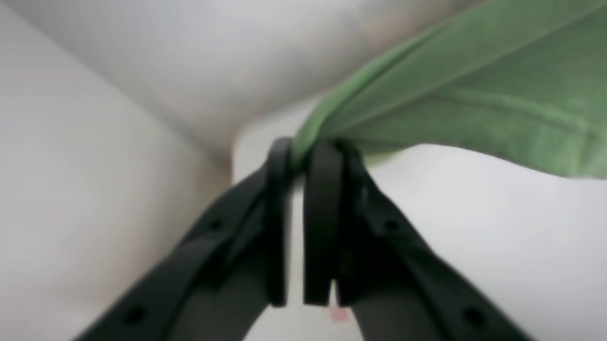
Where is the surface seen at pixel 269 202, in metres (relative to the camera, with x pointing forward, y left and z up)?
(0.093, 0.008, -0.008)

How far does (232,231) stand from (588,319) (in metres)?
0.413

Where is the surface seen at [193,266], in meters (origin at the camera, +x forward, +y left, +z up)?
(0.071, 0.020, -0.018)

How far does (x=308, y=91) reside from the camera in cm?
70.0

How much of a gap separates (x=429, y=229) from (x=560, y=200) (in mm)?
144

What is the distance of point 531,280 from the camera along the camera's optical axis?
394 millimetres

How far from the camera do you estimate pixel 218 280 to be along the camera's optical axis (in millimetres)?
76

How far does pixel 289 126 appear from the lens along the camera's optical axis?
737 mm

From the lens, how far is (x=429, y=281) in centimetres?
6.8

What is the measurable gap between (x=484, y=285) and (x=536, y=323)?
58 mm

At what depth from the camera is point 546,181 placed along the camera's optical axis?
43.8 centimetres

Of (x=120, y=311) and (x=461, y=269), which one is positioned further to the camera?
(x=461, y=269)

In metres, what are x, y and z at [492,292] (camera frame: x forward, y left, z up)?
(0.406, -0.200, -0.129)

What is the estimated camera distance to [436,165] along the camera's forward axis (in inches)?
20.41

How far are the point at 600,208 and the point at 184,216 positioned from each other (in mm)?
680

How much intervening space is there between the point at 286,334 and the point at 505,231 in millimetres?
292

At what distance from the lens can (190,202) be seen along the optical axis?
2.677ft

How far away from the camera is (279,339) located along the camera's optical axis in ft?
1.620
